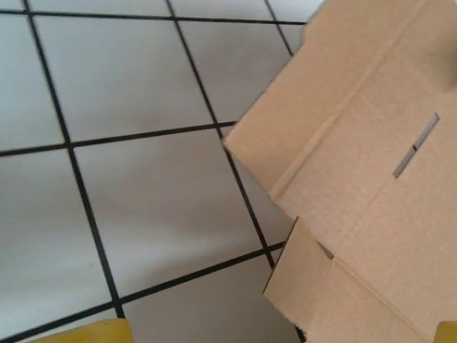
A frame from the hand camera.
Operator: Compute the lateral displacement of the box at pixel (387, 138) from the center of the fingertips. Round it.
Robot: right 5 centimetres
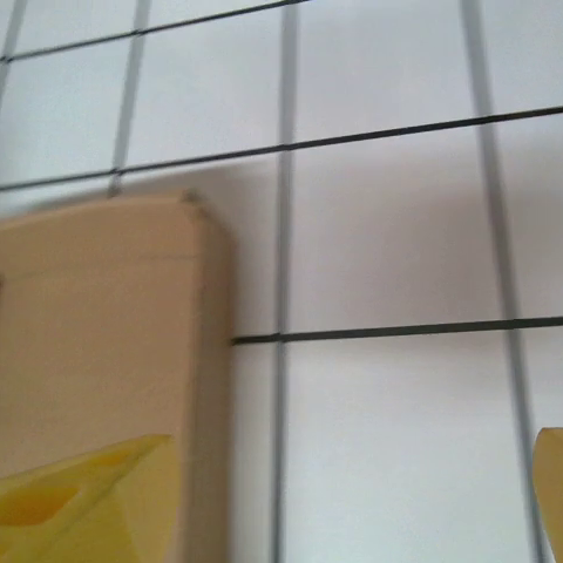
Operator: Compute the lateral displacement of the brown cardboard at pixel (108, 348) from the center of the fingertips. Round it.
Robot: left 12 centimetres
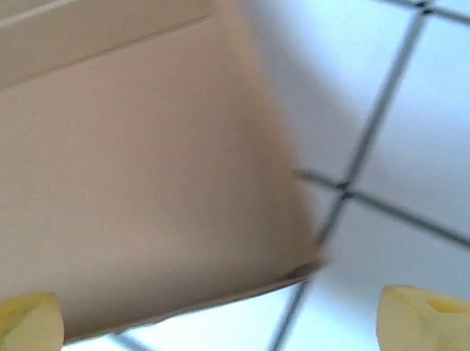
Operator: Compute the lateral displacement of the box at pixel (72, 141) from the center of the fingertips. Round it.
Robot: left 7 centimetres
